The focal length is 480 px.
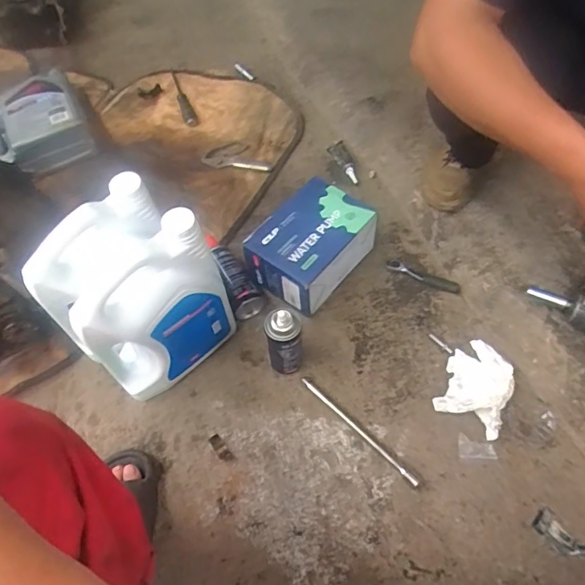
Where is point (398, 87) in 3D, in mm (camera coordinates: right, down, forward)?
(248, -479, 1134)

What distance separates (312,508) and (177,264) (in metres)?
0.427

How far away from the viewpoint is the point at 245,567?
71.1cm

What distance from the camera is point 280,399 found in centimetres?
84.4

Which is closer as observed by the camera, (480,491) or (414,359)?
(480,491)

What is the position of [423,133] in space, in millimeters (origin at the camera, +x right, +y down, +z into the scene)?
(289, -350, 1067)

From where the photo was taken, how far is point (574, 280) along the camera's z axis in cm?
87.8

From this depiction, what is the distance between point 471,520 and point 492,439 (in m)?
0.125

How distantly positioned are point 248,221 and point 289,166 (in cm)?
18.1

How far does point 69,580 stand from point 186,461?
551 millimetres

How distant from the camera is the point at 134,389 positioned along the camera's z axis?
0.809 m

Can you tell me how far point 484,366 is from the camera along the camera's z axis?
82.8cm

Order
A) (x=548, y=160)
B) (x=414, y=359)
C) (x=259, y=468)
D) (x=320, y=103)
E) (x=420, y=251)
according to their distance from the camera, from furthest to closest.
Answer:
(x=320, y=103), (x=420, y=251), (x=414, y=359), (x=259, y=468), (x=548, y=160)

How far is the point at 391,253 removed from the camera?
0.996m

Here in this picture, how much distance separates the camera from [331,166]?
3.612 feet

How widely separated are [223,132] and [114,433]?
73.9cm

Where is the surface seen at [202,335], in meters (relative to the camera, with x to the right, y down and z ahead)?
(-0.152, 0.073, 0.819)

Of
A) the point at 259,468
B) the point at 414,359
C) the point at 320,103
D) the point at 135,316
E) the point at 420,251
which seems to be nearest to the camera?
the point at 135,316

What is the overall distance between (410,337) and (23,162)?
988 millimetres

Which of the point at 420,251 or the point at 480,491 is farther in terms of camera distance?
the point at 420,251

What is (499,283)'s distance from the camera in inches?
35.49

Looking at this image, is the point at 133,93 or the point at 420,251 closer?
the point at 420,251

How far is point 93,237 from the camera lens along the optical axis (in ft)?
2.378
